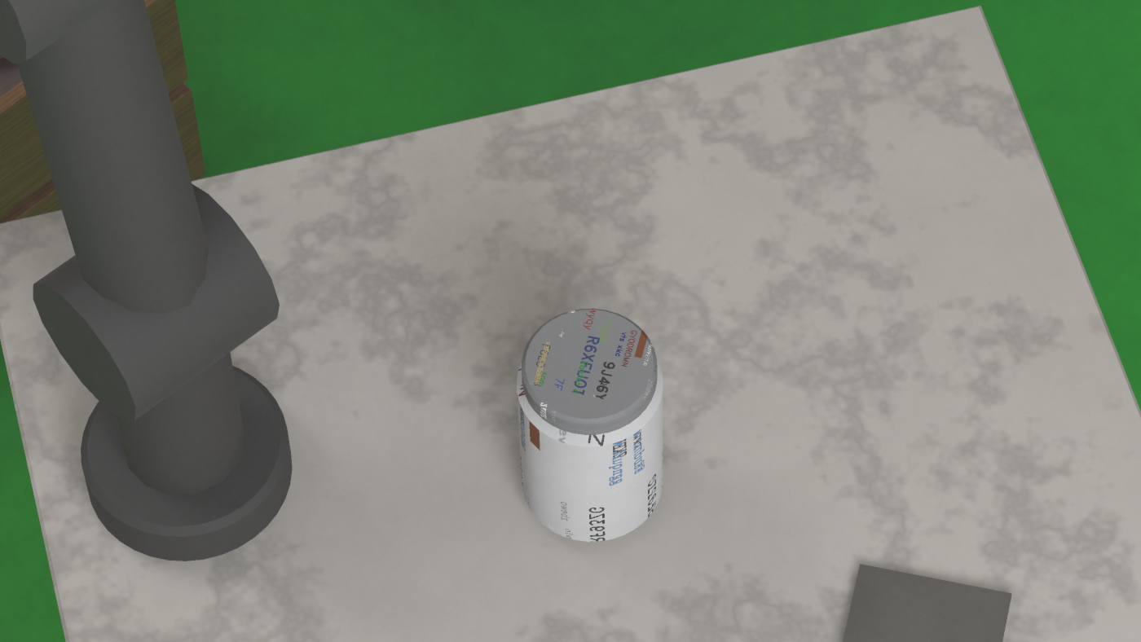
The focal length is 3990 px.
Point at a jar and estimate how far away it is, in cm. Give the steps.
Position in the image: (591, 424)
Edge pixels: (518, 425), (663, 425)
Size in the image = 663 - 518 = 145 px
True size: about 7.6 cm
Depth = focal length * true size / size in the image = 3990 * 7.6 / 145 = 209.1 cm
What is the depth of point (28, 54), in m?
1.797
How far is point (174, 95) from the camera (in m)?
3.055
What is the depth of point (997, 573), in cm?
214.5
